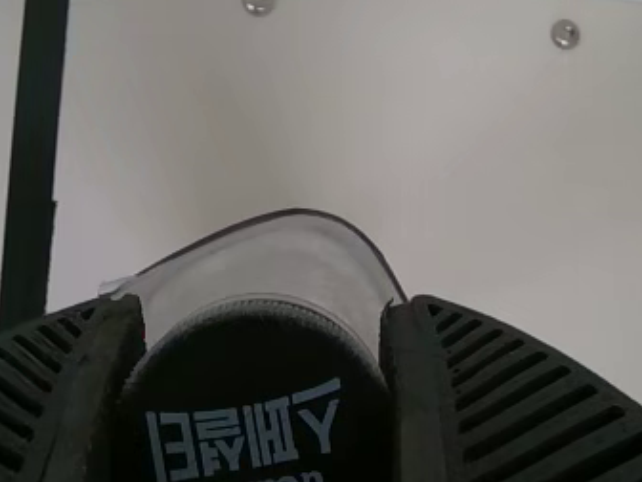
[request] which is deeper the spot at (560, 44) or the black cap seen at (255, 450)
[reply] the spot at (560, 44)
[request] What's the camera's distance to the spot at (52, 228)?
[reply] ~309 mm
[request] Depth reading at the spot at (579, 427)?
[reply] ~83 mm
